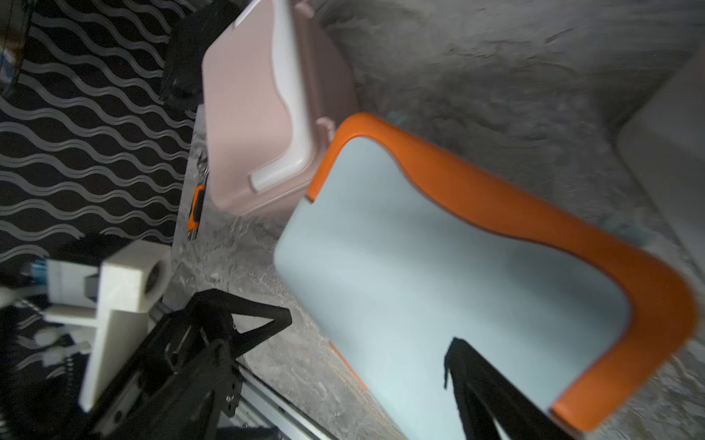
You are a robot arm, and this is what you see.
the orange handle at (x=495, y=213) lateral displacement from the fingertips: Right 8.9 cm.
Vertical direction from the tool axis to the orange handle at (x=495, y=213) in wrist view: Up.
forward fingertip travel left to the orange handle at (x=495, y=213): 6.8 cm.
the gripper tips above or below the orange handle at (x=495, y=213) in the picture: Below.
